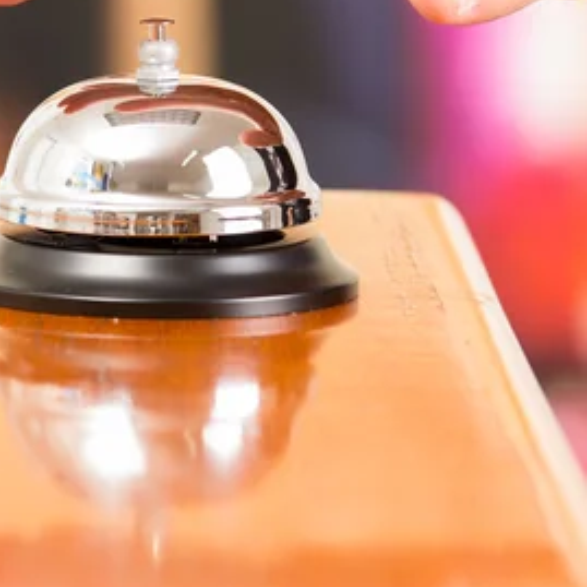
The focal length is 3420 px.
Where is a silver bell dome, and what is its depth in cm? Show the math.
Position in the image: (158, 158)
Opposite edges: (9, 158), (302, 158)
Span in pixels = 302 - 9 = 293 px
Physical span ~ 6.3 cm
Distance = focal length * physical span / span in pixels = 3420 * 6.3 / 293 = 73.5 cm
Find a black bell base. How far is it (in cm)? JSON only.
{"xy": [156, 276], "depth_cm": 71.6}
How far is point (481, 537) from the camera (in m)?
0.57
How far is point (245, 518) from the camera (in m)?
0.57
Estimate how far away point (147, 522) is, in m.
0.57
